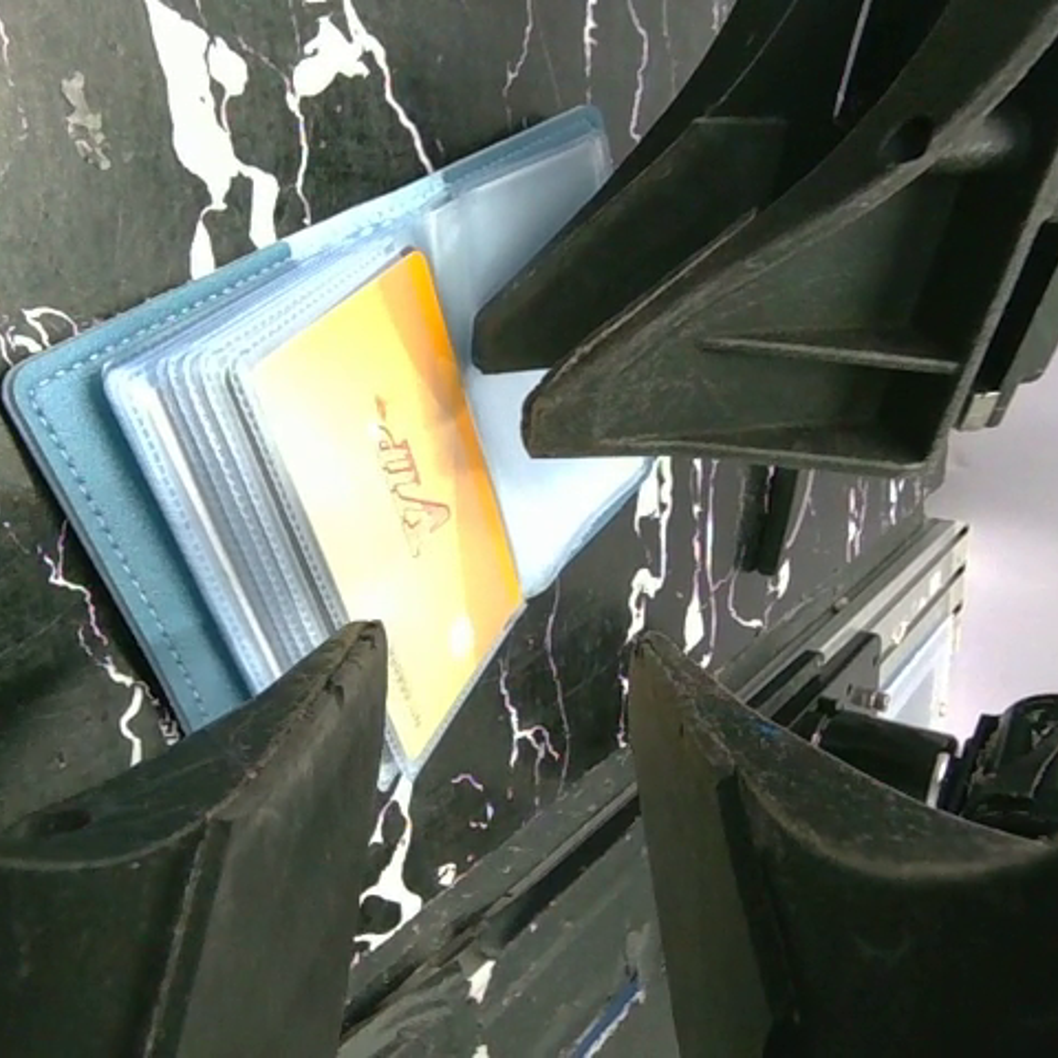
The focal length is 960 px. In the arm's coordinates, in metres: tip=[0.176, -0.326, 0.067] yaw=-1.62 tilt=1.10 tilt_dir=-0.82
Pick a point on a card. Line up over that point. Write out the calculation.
Card: pixel (358, 391)
Spot straight below the gripper: (344, 615)
Gap right in the picture ≈ 0.006 m
Gap up in the picture ≈ 0.039 m
Picture right, in the arm's axes = (cos(yaw), sin(yaw)) = (cos(-1.62), sin(-1.62)) = (-0.049, -0.999)
Picture up, in the arm's axes = (-sin(yaw), cos(yaw)) = (0.999, -0.049)
Move = gap right × picture right + gap up × picture up = 0.006 × (-0.049, -0.999) + 0.039 × (0.999, -0.049) = (0.039, -0.008) m
Goal = tip + move = (0.176, -0.326) + (0.039, -0.008) = (0.215, -0.334) m
Length of the move = √(0.039² + (-0.008)²) = 0.040 m
Lined up before the move (within 0.02 m)? 0.040 ≥ 0.02, so no
